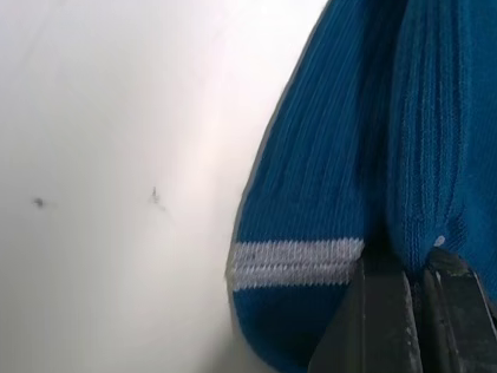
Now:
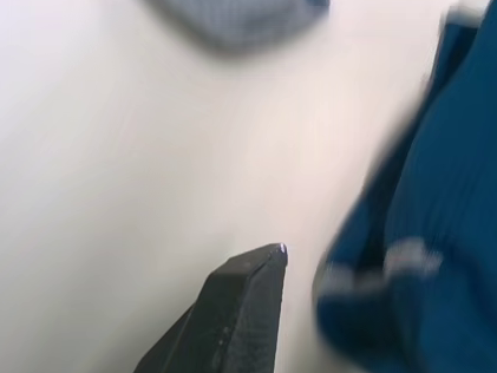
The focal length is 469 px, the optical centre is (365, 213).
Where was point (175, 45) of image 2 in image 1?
out of view
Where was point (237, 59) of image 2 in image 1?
out of view
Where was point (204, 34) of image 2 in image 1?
out of view
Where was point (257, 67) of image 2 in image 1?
out of view
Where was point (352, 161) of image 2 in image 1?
out of view
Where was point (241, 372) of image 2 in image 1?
on the gripper
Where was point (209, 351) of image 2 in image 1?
on the gripper
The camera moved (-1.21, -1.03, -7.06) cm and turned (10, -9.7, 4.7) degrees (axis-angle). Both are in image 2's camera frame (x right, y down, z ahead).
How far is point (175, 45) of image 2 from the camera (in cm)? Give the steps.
In image 1: out of view, so can't triangulate
Estimated depth ≈ 17.3 cm
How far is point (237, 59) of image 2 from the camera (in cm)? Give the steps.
In image 1: out of view, so can't triangulate
Estimated depth ≈ 18.2 cm
